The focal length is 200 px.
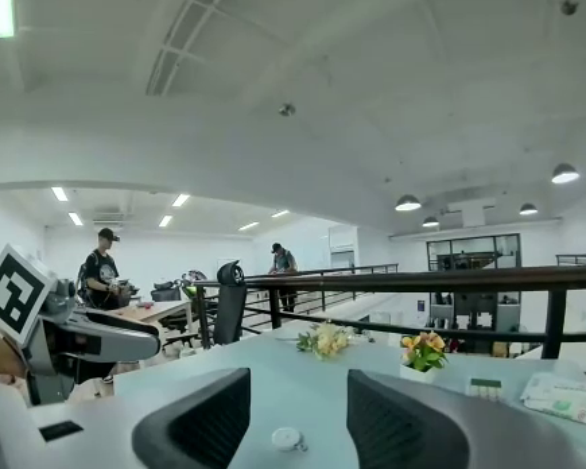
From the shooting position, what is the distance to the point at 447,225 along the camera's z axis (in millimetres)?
5101

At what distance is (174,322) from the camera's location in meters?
2.508

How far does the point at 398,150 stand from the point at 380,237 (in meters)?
3.122

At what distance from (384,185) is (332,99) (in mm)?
2674

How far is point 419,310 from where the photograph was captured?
19.122 feet

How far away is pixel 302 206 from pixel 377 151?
1812 millimetres

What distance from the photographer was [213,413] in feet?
0.173

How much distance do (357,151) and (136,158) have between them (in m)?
3.503

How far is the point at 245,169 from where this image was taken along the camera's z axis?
2933 mm

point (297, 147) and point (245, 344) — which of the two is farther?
point (297, 147)

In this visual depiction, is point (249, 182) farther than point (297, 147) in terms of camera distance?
No

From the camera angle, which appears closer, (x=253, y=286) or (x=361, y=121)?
(x=253, y=286)

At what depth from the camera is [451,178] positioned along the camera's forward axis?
410.4cm

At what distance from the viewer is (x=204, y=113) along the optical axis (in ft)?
8.132

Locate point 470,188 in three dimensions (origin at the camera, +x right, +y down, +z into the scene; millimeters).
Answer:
(4497, -1384, 4255)

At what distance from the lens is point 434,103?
2512 millimetres

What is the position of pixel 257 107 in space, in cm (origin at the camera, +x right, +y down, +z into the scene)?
(-50.2, -186.0, 279.5)

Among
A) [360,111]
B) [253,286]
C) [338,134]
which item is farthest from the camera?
[338,134]

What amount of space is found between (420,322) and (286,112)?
697.4cm

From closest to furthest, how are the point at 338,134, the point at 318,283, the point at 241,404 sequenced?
the point at 241,404, the point at 318,283, the point at 338,134

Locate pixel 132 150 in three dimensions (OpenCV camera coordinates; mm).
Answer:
(-1786, -1020, 1946)

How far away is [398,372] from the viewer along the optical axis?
0.436 meters

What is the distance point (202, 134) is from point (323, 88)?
1700mm
